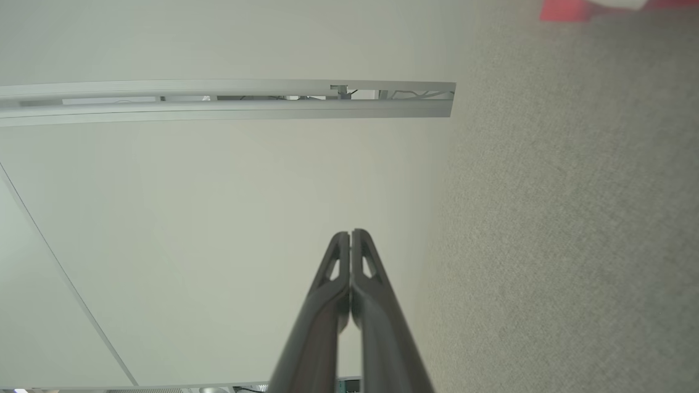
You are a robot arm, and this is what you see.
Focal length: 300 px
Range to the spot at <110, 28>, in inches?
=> 22.5in
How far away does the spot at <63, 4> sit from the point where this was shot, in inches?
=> 21.6in
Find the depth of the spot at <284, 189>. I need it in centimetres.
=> 74.3cm
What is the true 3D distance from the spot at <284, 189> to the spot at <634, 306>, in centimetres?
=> 68.3cm
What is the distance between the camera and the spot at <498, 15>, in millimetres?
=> 249mm
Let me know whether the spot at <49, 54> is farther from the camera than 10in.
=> Yes
